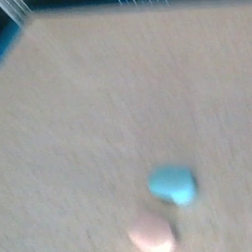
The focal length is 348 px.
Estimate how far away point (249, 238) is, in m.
0.370
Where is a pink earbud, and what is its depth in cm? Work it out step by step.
Pixel: (153, 236)
Edge pixels: (136, 220), (172, 251)
Apparent size = √((172 − 136)² + (251 − 220)²) = 48 px
Real size ≈ 5.5 cm
Distance from the camera = focal length × real size ÷ apparent size = 348 × 5.5 ÷ 48 = 39.9 cm
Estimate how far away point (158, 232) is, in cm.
39.2
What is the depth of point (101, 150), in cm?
52.8
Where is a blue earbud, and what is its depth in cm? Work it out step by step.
Pixel: (172, 183)
Edge pixels: (148, 185), (196, 185)
Apparent size = 196 − 148 = 48 px
Real size ≈ 6.0 cm
Distance from the camera = focal length × real size ÷ apparent size = 348 × 6.0 ÷ 48 = 43.5 cm
